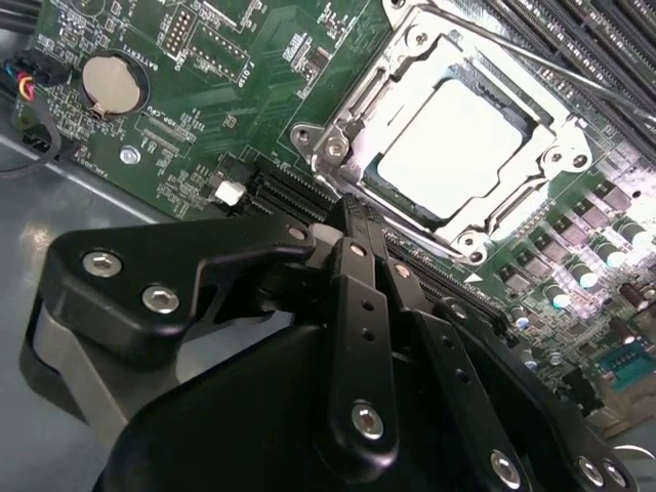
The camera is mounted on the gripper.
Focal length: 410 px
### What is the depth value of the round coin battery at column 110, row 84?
About 14.2 cm

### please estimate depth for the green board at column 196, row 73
About 14.5 cm

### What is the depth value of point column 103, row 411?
About 6.4 cm

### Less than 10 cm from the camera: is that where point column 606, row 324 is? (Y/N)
N

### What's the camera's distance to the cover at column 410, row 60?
About 13.6 cm

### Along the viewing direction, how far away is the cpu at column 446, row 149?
About 15.0 cm

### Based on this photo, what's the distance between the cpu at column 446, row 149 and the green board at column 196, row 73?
About 9.5 cm

